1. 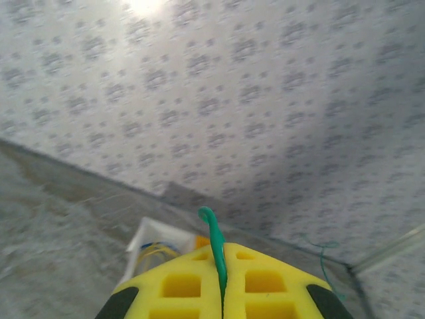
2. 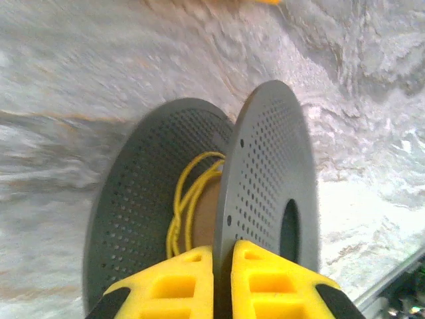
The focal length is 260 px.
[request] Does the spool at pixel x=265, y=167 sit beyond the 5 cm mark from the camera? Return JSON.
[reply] {"answer": true}
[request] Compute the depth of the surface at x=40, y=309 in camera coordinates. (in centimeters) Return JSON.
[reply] {"answer_cm": 19.0}
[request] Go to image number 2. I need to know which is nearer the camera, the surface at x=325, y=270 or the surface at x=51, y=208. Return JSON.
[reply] {"answer": "surface at x=51, y=208"}
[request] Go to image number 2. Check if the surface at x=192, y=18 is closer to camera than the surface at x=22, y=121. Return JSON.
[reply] {"answer": false}
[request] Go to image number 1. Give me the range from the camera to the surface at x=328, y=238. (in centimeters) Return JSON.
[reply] {"answer_cm": 84.5}
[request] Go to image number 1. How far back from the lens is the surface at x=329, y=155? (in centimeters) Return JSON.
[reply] {"answer_cm": 62.3}
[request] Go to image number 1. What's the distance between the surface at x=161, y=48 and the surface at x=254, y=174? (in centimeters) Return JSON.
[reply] {"answer_cm": 36.5}
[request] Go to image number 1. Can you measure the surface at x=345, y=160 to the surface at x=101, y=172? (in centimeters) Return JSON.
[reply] {"answer_cm": 60.0}
